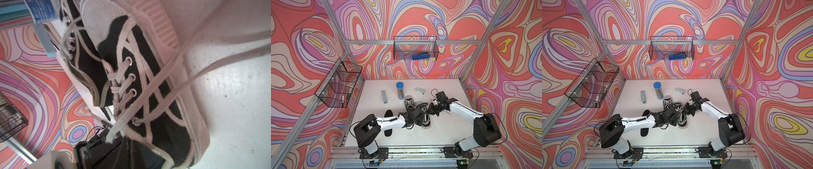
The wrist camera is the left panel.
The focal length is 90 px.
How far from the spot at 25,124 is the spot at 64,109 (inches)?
7.1 in

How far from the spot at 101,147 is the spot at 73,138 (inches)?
26.9 in

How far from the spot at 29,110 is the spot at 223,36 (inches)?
31.7 in

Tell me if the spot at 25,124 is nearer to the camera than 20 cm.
no

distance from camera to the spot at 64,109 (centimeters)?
63.4 cm

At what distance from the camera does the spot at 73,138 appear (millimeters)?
667 mm

